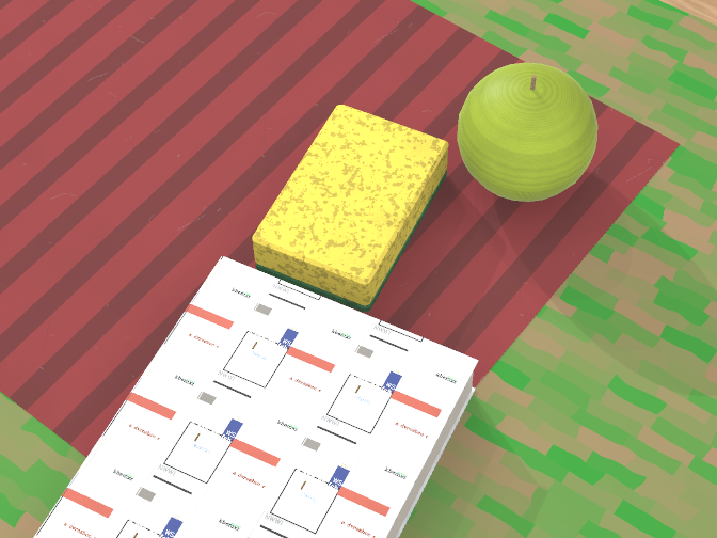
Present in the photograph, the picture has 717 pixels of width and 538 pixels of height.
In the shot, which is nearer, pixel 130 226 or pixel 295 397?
pixel 295 397

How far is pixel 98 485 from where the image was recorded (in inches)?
28.37

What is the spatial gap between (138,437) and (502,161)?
0.257 m

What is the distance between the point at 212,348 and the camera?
0.767 metres

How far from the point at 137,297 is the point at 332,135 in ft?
0.497

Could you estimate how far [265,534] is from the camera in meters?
0.704

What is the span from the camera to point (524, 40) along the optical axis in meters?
0.937

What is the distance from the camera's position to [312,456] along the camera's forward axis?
2.391 feet

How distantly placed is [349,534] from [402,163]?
0.237 m

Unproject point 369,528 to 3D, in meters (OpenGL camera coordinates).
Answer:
(0.006, -0.129, -0.705)

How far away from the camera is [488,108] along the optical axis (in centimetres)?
81.2

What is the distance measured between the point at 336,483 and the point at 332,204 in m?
0.178

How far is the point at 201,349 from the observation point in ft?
2.514

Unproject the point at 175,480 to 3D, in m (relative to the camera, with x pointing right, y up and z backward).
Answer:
(-0.093, -0.108, -0.722)

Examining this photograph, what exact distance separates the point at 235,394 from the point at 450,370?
0.115 meters

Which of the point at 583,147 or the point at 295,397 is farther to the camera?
the point at 583,147

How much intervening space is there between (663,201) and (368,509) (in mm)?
283

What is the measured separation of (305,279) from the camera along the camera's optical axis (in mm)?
815

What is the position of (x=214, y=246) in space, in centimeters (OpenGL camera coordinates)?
(-8.6, 1.4, -84.4)

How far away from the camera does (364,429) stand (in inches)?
29.02
